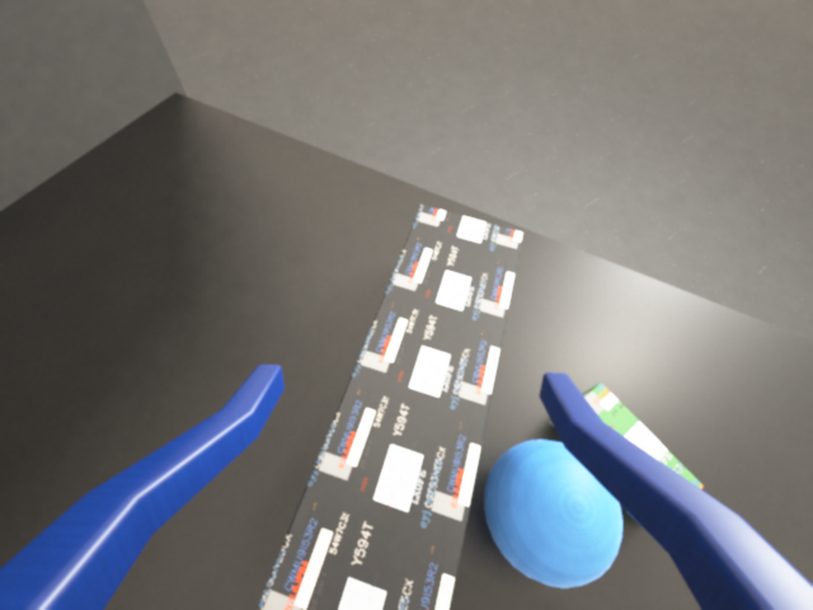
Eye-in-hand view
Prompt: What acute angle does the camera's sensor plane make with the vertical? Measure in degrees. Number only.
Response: 60

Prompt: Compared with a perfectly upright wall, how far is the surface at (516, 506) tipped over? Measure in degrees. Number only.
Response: 41

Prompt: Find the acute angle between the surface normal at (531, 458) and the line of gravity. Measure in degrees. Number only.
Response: 51

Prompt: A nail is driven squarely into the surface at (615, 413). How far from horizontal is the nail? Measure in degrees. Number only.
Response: 90

